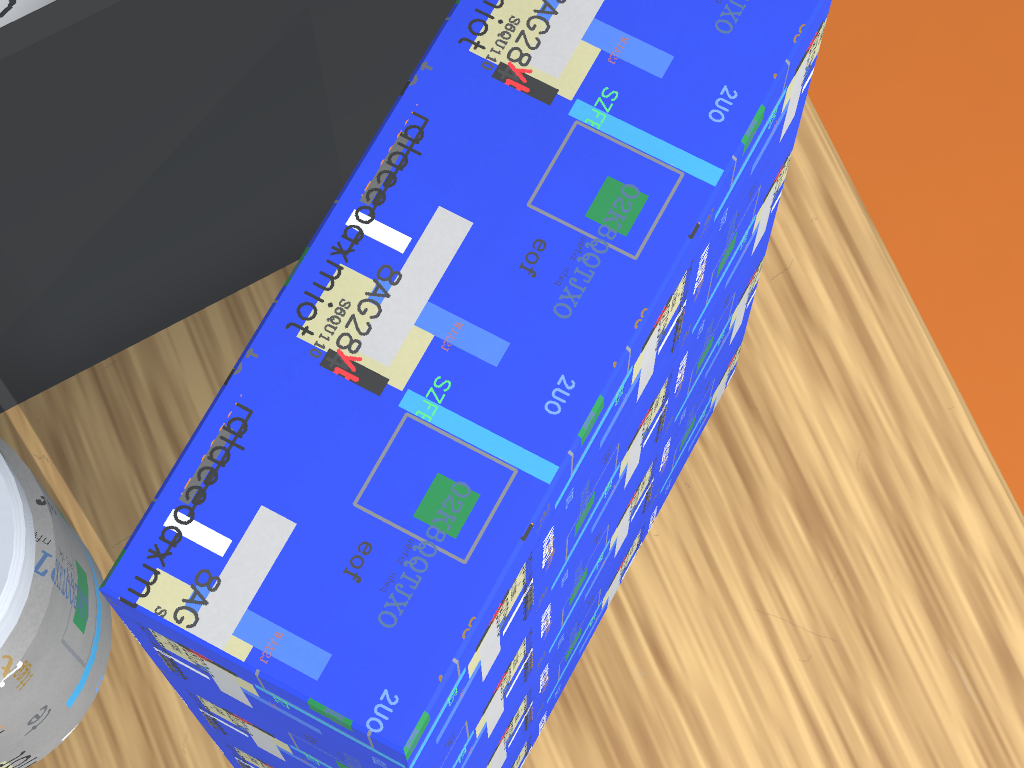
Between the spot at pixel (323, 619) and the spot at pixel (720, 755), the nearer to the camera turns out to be the spot at pixel (323, 619).
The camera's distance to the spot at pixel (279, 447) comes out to 385mm.
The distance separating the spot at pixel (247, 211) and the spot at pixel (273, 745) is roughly 172mm.
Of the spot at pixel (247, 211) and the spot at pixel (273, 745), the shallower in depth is the spot at pixel (273, 745).
